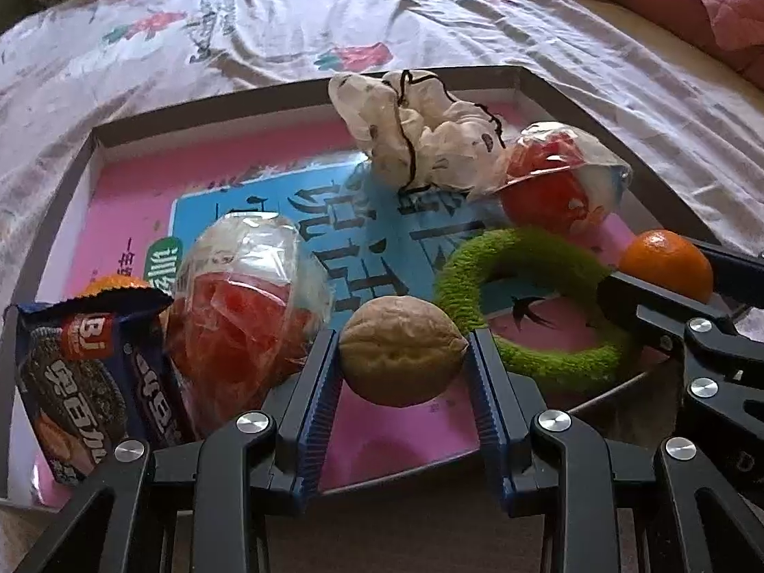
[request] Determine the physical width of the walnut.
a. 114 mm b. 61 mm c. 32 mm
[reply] c
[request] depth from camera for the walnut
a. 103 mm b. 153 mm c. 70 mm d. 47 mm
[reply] a
